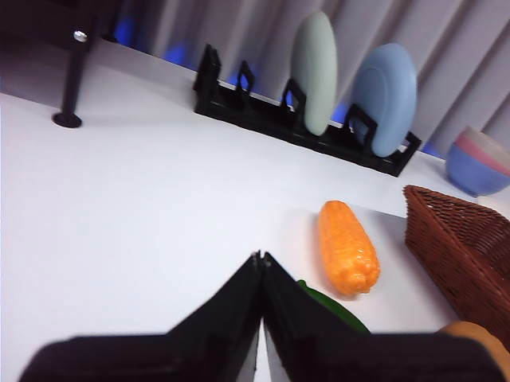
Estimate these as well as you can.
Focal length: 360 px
Question: The corn: left or right of the hand?
Answer: right

Question: Estimate the distance between the camera and the corn.
Answer: approx. 320 mm

